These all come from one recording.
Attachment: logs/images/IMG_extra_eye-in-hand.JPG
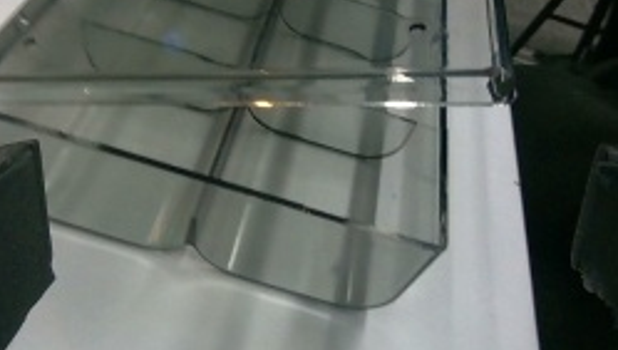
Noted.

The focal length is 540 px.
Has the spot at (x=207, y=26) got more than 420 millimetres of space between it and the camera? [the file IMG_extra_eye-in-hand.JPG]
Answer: no
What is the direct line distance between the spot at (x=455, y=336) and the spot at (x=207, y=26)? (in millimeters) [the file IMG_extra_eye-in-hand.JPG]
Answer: about 153 millimetres
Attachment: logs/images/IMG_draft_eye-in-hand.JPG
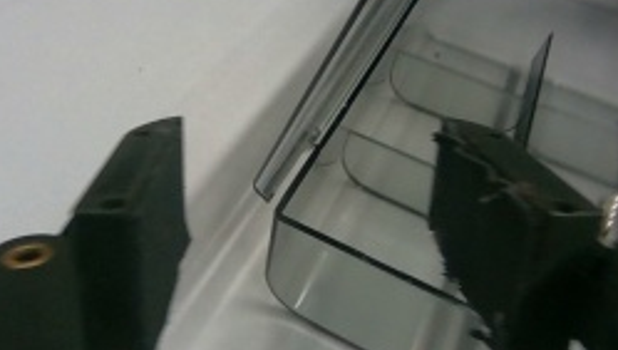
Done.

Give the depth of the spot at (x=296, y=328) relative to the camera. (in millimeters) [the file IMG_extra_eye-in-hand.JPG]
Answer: about 159 millimetres
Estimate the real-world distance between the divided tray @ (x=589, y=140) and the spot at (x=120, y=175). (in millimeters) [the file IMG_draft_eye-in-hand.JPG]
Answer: about 201 millimetres
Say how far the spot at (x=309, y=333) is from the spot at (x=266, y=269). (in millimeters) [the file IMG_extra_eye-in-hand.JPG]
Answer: about 23 millimetres
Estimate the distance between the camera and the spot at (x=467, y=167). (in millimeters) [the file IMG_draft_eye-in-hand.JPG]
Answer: about 93 millimetres
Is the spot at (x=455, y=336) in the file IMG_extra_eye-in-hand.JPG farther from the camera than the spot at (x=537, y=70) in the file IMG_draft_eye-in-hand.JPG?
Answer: no
